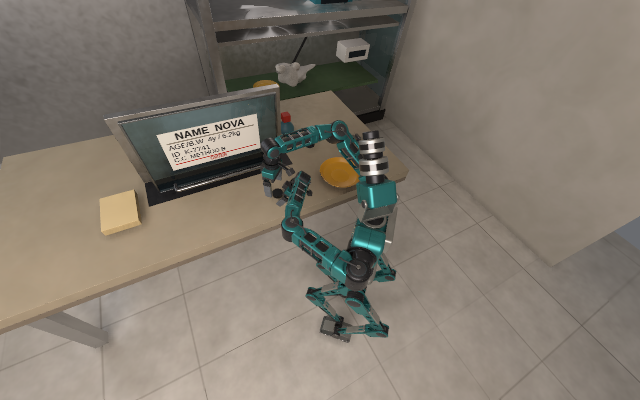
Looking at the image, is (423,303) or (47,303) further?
(423,303)

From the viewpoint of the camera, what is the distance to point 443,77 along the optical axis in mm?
2569

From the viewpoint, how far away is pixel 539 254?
230.2 centimetres

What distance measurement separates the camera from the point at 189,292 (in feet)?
6.22

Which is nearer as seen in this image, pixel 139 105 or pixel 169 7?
pixel 169 7

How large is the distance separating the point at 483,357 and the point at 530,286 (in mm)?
778

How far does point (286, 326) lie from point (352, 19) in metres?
2.74

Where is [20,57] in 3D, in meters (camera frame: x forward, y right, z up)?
(2.044, -2.293, 1.091)

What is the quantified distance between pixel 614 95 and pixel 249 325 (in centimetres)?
269.0

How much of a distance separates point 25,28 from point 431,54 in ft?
10.85

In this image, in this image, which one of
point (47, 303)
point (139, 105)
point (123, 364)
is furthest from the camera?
point (139, 105)

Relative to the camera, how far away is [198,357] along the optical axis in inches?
65.20

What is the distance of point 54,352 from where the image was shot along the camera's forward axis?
1612 millimetres

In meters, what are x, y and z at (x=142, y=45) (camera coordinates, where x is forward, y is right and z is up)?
(2.341, -1.557, 1.355)

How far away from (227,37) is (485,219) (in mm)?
2747

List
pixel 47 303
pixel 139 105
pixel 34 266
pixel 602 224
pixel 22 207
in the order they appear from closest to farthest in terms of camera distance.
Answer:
pixel 47 303
pixel 34 266
pixel 22 207
pixel 602 224
pixel 139 105

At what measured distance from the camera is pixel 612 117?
164.3 cm

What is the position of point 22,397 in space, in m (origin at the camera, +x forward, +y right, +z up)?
(1.473, -1.641, -1.089)

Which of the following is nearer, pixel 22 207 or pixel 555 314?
pixel 22 207

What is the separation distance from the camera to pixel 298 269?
2.07 metres

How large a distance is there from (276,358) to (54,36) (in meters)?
2.89

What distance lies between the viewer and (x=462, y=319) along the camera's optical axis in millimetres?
1932

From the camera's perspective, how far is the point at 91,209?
1380mm
